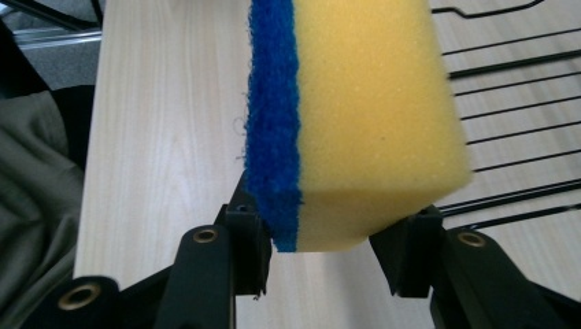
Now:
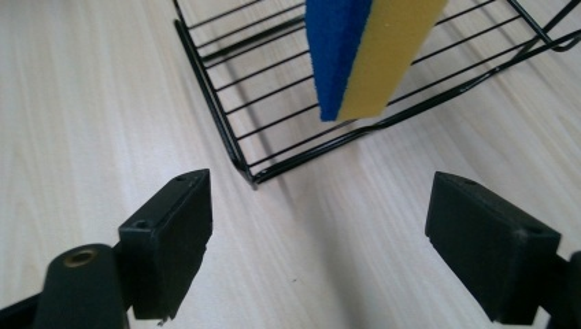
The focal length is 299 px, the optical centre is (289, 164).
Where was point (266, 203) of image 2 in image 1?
hidden
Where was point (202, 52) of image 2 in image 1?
hidden
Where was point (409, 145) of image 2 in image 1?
[555, 222]
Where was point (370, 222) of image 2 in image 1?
hidden
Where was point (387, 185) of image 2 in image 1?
[530, 256]
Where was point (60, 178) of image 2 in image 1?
[214, 172]
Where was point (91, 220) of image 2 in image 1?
hidden
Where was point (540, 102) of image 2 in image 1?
out of view
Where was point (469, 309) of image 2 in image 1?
out of view
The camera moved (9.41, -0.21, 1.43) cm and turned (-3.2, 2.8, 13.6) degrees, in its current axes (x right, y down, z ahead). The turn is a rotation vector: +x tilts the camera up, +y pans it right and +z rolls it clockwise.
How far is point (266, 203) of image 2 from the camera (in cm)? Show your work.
Same point in image 1: hidden, so can't triangulate
Depth by eye ≈ 19.0 cm
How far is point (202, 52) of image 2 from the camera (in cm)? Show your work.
Same point in image 1: hidden, so can't triangulate
Depth by eye ≈ 23.1 cm
